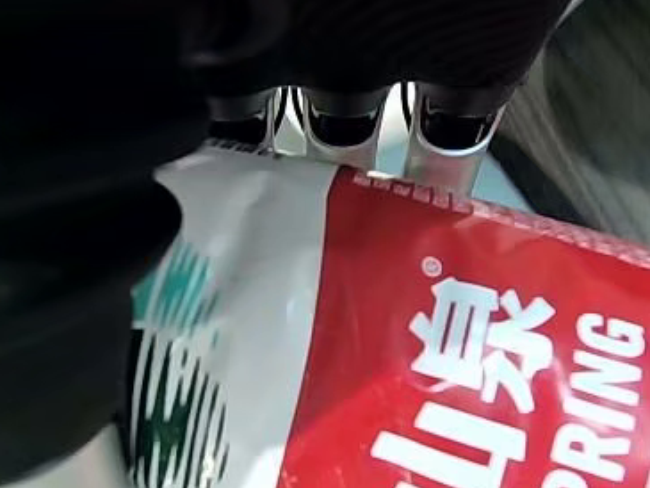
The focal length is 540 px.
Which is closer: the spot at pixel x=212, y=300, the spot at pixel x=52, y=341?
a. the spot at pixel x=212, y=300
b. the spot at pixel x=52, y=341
b.
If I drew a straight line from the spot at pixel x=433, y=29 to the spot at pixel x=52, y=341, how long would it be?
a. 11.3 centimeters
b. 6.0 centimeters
b.
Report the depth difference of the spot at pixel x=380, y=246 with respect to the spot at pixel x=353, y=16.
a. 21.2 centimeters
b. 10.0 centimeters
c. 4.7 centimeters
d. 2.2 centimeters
d.
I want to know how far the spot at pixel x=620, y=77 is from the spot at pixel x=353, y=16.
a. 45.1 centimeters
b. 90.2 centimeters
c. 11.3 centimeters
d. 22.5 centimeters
b.
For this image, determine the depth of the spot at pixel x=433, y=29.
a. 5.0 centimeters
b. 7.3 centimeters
b.
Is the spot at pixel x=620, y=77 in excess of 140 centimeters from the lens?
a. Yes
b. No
b.
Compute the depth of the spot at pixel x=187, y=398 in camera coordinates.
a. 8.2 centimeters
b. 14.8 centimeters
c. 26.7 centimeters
a.
